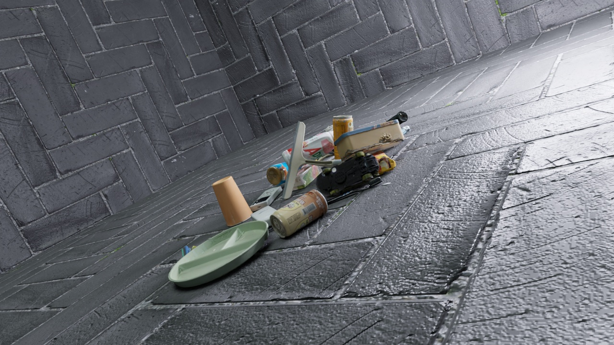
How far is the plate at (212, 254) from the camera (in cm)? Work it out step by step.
Opposite edges: (172, 282), (268, 226)
Actual span ≈ 23.5 cm
Span in pixels = √((268 − 172)² + (282 − 226)²) = 111 px
Focal length ≈ 440 px
Depth = focal length × actual span ÷ span in pixels = 440 × 23.5 ÷ 111 = 93.2 cm
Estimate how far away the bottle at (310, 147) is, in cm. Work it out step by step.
Opposite edges: (281, 154), (333, 147)
Actual span ≈ 15.6 cm
Span in pixels = √((333 − 281)² + (154 − 147)²) = 52 px
Depth = focal length × actual span ÷ span in pixels = 440 × 15.6 ÷ 52 = 132.0 cm
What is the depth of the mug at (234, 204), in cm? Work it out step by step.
Opposite edges: (220, 179), (241, 222)
Actual span ≈ 13.3 cm
Span in pixels = √((241 − 220)² + (222 − 179)²) = 48 px
Depth = focal length × actual span ÷ span in pixels = 440 × 13.3 ÷ 48 = 121.9 cm
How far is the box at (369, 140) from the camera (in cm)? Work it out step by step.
Opposite edges: (337, 149), (402, 131)
Actual span ≈ 17.7 cm
Span in pixels = √((402 − 337)² + (149 − 131)²) = 67 px
Depth = focal length × actual span ÷ span in pixels = 440 × 17.7 ÷ 67 = 116.2 cm
